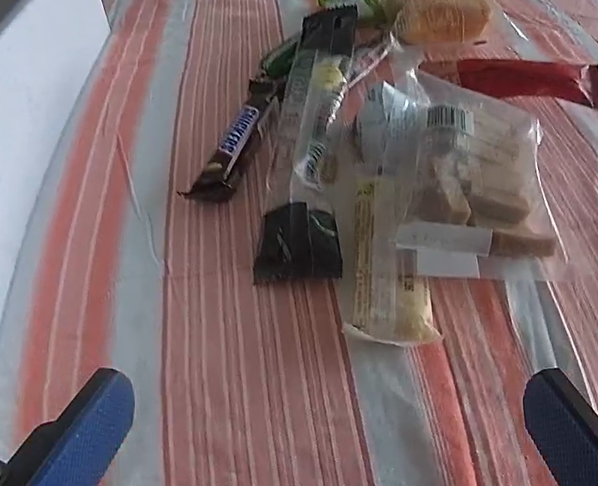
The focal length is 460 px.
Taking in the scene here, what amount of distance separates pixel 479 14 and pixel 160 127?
250mm

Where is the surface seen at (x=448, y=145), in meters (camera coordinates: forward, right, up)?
(0.225, 0.076, 0.050)

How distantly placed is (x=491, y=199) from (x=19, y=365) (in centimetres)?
25.2

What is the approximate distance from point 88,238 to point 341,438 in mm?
179

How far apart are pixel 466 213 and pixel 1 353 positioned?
251mm

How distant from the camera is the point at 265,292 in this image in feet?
0.726

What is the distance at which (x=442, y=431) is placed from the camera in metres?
0.173

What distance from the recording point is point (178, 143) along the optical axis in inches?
11.53

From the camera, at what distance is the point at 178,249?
0.241 m

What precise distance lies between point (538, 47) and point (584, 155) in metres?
0.145

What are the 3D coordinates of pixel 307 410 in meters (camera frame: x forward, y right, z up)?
(0.185, 0.003, -0.070)

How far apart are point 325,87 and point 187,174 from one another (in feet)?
0.326

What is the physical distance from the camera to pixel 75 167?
0.290m

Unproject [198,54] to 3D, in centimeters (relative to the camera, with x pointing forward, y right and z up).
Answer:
(36.2, -8.6, 15.8)

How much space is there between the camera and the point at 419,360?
0.193 meters

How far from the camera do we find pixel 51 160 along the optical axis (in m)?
0.298

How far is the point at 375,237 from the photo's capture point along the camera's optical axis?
0.702 ft

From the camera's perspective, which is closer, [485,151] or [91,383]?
[91,383]

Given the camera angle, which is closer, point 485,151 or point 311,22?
point 485,151

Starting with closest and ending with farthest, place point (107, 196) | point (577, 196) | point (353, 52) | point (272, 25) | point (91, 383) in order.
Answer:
point (91, 383), point (577, 196), point (107, 196), point (353, 52), point (272, 25)

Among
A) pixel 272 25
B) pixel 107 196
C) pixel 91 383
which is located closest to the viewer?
pixel 91 383

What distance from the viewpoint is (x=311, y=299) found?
8.53 inches

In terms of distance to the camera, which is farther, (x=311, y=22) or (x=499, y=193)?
(x=311, y=22)
